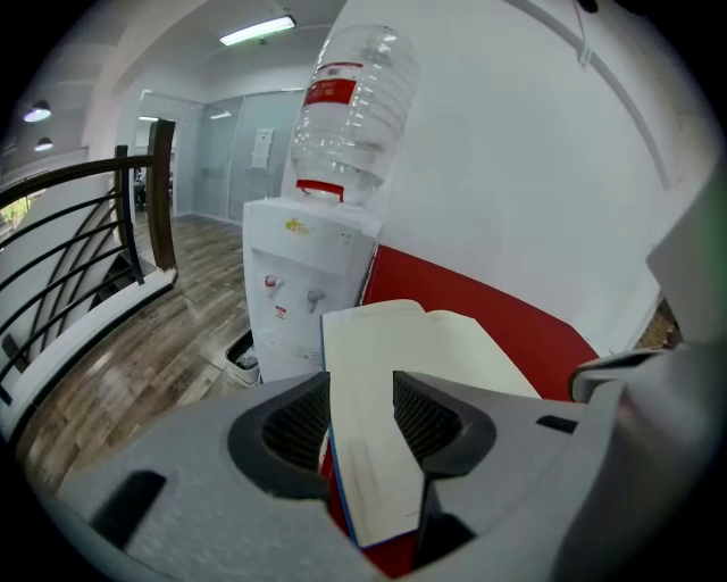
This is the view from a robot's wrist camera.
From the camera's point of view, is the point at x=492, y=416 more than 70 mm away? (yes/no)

No

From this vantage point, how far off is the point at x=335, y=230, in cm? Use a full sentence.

The point at x=335, y=230 has a depth from the camera of 30.4 cm.

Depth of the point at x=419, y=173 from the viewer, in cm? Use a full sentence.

The depth of the point at x=419, y=173 is 46.1 cm.

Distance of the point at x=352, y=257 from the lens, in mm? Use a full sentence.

Seen from the camera, the point at x=352, y=257 lies at a depth of 323 mm.

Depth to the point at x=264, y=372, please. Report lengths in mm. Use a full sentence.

Relative to the camera, the point at x=264, y=372 sits at a depth of 593 mm.

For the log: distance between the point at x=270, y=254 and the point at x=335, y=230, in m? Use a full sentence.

The distance from the point at x=270, y=254 to the point at x=335, y=230 is 0.162 m.

